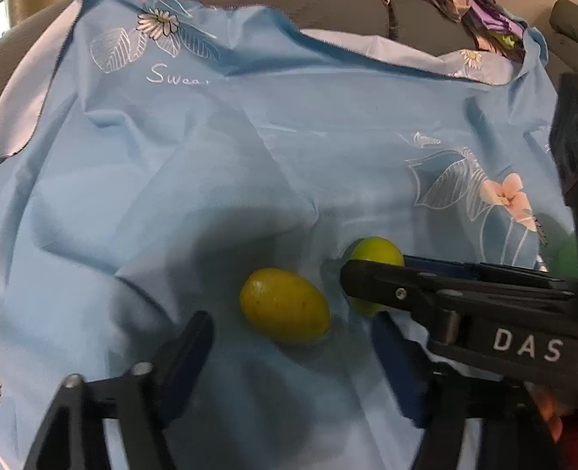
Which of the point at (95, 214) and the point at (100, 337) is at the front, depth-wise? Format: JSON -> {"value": "point at (100, 337)"}
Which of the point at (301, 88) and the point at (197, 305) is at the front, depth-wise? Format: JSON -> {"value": "point at (197, 305)"}
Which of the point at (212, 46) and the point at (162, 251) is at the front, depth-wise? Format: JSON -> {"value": "point at (162, 251)"}
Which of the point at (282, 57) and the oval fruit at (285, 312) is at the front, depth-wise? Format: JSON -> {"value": "oval fruit at (285, 312)"}
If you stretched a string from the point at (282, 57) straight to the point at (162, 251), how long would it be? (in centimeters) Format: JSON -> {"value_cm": 32.8}
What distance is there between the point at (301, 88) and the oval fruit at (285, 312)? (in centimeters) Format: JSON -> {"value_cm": 28.4}
